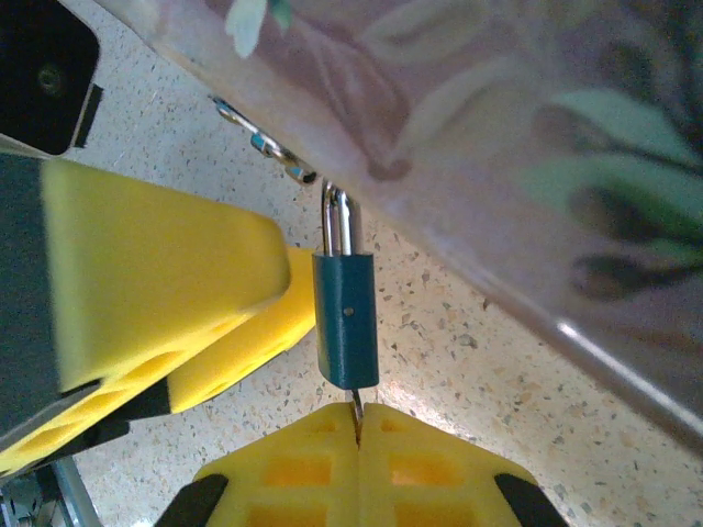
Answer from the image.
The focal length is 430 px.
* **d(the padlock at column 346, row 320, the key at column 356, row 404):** 1.9 cm
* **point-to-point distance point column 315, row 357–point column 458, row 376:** 5.5 cm
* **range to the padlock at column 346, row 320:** 8.0 cm
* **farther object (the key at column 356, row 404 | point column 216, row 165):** Point column 216, row 165
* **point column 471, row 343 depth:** 11.9 cm
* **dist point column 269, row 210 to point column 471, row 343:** 9.9 cm
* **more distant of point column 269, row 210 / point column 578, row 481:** Point column 269, row 210
